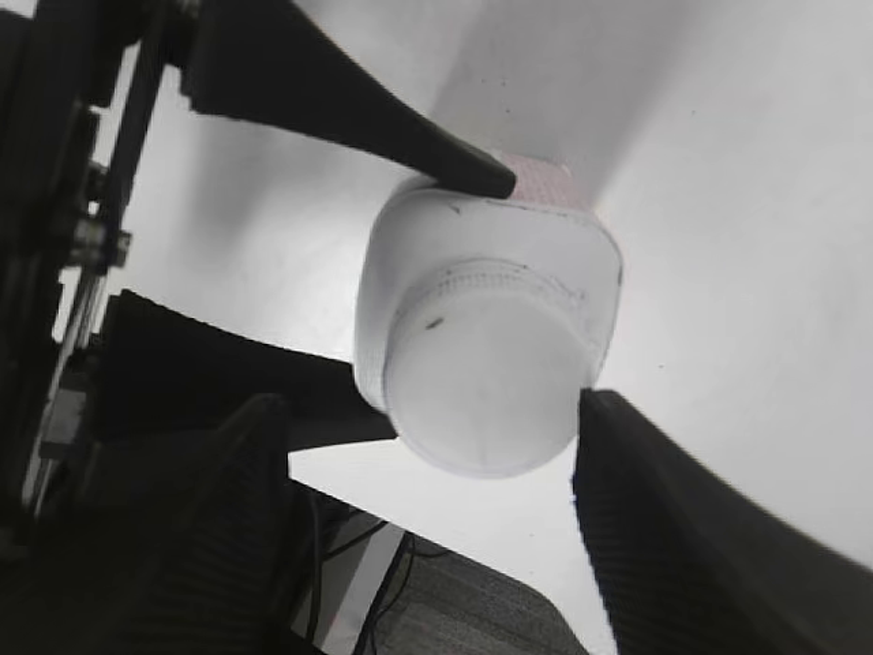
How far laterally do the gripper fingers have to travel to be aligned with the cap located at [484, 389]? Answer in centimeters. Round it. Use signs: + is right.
+1
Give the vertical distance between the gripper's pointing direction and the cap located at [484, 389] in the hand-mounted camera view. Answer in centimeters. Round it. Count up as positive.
+1
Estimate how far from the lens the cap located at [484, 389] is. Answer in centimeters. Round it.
12
